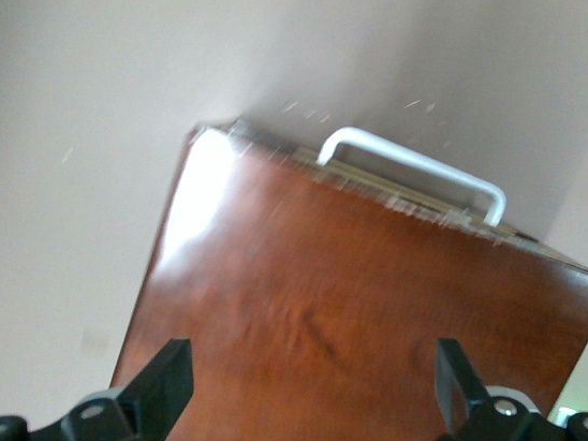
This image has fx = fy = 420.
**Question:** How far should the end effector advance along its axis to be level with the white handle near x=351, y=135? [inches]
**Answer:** 7.1

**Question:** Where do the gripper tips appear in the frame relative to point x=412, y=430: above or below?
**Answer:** above

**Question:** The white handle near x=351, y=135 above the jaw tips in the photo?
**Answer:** yes

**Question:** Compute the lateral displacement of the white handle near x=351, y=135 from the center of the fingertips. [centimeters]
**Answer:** right by 2.0

